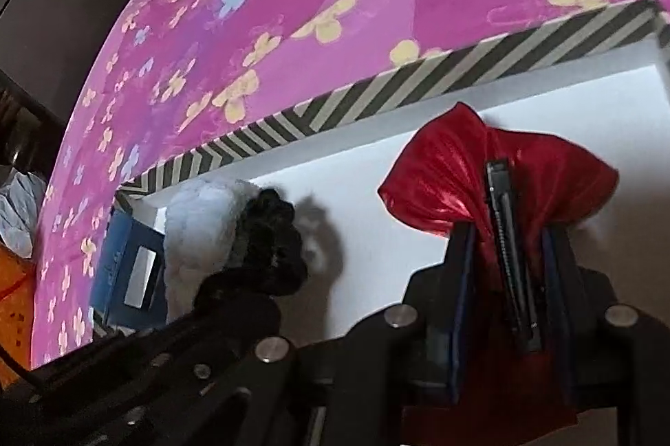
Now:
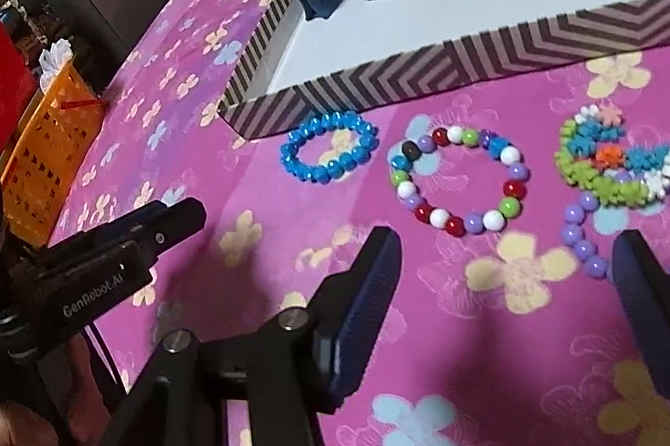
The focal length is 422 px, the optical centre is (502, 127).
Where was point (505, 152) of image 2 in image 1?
out of view
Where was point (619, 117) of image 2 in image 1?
out of view
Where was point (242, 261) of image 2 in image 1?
out of view
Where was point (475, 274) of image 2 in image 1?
out of view
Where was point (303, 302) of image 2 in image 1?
out of view
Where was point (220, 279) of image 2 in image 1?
out of view
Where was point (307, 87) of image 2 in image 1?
out of view
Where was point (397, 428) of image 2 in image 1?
out of view
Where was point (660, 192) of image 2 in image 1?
out of view
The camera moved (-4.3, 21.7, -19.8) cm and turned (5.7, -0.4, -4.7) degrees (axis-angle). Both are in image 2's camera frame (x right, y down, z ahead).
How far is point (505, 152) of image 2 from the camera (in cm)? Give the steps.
In image 1: out of view, so can't triangulate
Estimated depth ≈ 20.0 cm
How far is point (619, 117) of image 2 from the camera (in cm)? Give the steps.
In image 1: out of view, so can't triangulate
Estimated depth ≈ 19.6 cm
